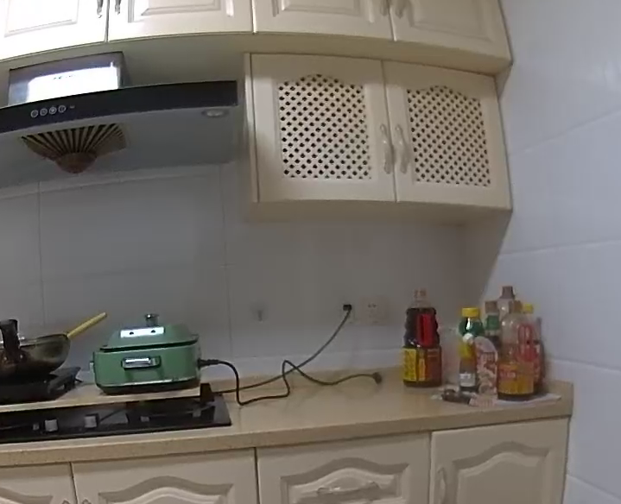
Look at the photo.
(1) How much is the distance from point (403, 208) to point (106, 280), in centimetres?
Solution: 93.7 cm
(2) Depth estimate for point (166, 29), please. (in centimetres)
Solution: 132.7 cm
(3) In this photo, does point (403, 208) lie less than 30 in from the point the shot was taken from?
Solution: no
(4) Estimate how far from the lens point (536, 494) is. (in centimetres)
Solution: 119.9 cm
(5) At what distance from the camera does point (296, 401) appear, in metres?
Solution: 1.375 m
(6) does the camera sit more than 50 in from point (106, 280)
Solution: yes
